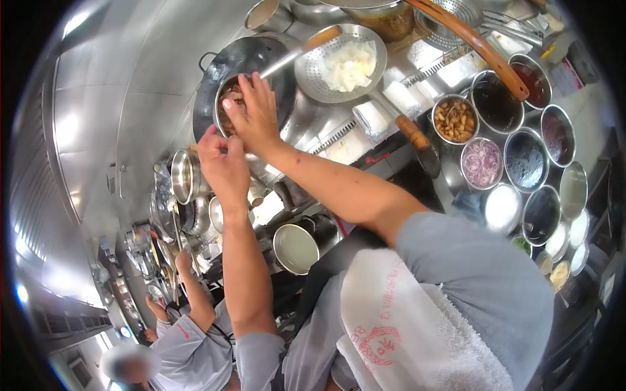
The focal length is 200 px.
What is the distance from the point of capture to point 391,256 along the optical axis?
7.85 inches

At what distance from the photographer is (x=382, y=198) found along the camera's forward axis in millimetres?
282

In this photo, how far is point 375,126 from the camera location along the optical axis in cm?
43.8

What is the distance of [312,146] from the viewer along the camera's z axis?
68.3 cm

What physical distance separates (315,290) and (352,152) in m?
0.394

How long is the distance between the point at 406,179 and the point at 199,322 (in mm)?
1423

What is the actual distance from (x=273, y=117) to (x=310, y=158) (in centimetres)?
10.5

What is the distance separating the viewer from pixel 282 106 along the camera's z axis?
0.574m

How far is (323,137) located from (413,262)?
54.6 centimetres

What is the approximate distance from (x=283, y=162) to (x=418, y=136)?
0.875 ft

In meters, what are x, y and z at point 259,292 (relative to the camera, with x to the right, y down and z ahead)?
(-0.101, 0.160, 0.309)

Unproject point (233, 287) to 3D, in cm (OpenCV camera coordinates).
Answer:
(-14.2, 14.6, 29.2)

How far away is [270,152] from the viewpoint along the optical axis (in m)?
0.316

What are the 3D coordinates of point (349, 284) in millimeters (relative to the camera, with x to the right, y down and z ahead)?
(35, 97, 213)

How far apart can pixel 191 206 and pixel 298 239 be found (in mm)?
624

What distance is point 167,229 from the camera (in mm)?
1064

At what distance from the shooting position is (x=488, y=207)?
0.354m

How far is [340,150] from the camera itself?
570 millimetres
